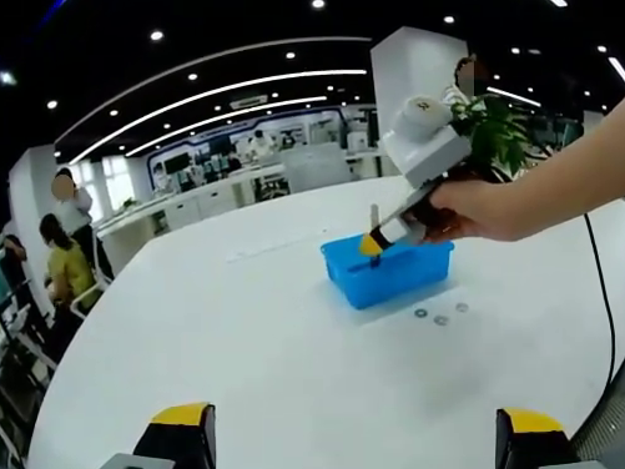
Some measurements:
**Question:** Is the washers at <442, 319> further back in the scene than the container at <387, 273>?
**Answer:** Nope.

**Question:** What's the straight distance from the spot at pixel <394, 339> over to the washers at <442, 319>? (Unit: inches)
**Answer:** They're about 2.6 in apart.

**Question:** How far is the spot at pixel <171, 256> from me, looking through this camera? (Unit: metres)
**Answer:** It's about 0.726 m away.

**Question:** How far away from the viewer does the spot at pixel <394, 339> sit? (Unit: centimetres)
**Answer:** Its depth is about 25.9 cm.

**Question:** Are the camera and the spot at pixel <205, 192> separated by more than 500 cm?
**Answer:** Nope.

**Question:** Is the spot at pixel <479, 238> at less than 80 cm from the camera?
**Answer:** Yep.

